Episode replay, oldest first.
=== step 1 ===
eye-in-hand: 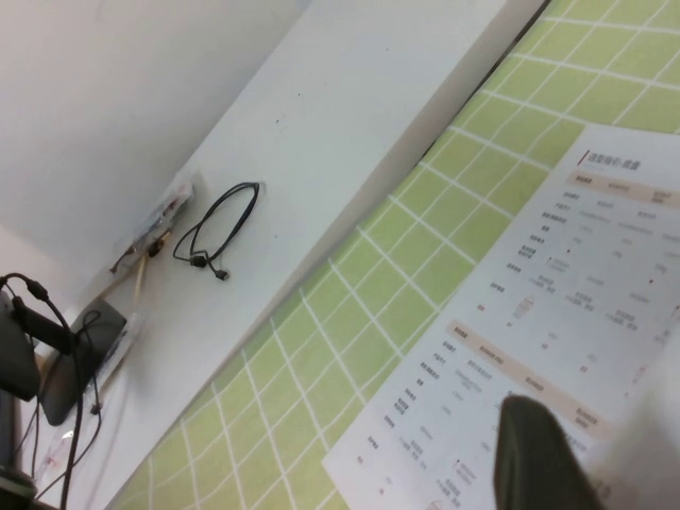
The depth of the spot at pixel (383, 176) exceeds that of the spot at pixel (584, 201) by 9.8 inches.
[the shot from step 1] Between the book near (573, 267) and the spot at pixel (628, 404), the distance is 3.6 inches.
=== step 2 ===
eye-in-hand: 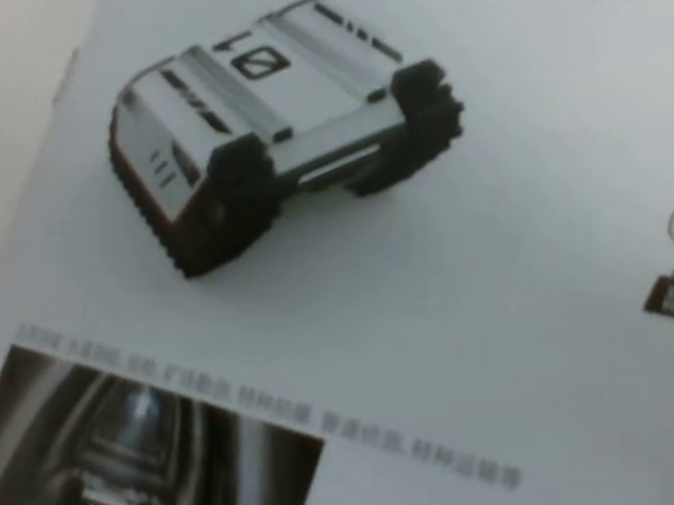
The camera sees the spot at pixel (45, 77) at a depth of 6.7 inches.
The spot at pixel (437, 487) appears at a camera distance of 4.8 inches.
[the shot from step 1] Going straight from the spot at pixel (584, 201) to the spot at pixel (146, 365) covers 21.4 inches.
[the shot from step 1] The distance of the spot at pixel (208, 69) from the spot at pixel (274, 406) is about 29.1 inches.
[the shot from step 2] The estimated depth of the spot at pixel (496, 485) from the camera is 4.7 inches.
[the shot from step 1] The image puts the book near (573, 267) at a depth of 14.1 inches.
